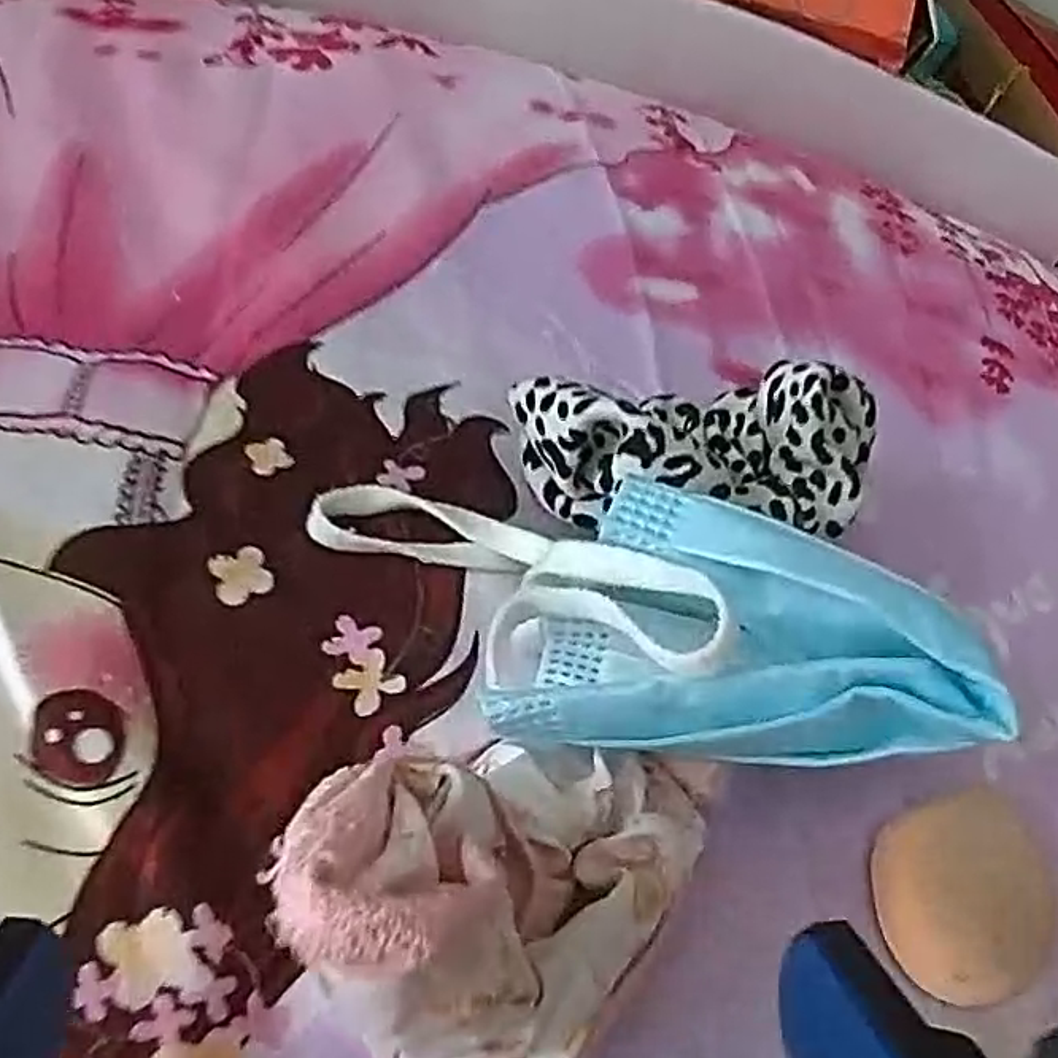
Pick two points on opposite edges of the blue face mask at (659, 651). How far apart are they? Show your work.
Physical size ≈ 4.4 cm
Edge pixels: (652, 750), (673, 488)
Apparent size = √((673 − 652)² + (750 − 488)²) = 263 px
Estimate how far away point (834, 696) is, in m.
0.146
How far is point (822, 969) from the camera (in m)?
0.099
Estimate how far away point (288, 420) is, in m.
0.213
